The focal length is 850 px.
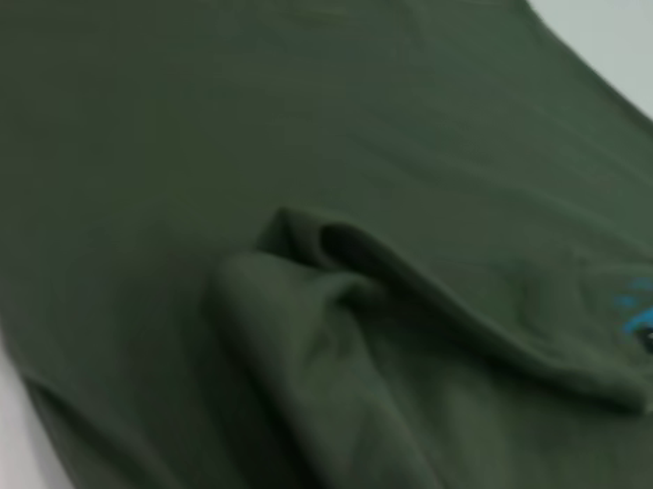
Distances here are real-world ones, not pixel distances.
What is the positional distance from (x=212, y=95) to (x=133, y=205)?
0.096m

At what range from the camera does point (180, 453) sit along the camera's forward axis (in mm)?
239

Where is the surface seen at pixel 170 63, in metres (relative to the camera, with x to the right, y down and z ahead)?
(-0.070, -0.082, 0.388)

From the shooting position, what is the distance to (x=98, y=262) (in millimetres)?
277

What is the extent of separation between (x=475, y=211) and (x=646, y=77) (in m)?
0.370

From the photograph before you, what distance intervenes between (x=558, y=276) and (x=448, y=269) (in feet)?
0.208

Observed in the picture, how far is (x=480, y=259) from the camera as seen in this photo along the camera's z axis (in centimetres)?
38.1

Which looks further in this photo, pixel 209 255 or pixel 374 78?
pixel 374 78

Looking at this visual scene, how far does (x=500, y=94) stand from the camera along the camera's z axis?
20.81 inches

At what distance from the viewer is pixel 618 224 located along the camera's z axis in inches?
18.27

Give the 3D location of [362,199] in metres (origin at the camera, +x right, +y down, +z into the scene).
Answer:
(0.016, -0.020, 0.376)

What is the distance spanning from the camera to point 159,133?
1.132 feet

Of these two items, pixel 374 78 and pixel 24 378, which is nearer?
pixel 24 378

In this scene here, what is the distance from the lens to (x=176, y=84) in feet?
1.236

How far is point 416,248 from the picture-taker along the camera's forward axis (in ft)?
1.194

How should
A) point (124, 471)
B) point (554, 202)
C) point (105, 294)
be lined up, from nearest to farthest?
point (124, 471)
point (105, 294)
point (554, 202)

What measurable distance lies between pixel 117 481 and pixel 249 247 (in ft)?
0.372

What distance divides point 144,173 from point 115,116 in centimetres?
3.4

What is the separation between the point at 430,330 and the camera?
325mm

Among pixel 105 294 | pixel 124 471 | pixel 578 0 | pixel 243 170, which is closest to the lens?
pixel 124 471

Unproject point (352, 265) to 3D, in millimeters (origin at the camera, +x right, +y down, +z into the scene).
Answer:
(10, 8, 326)

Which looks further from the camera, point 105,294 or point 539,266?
point 539,266

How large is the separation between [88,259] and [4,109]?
76 mm
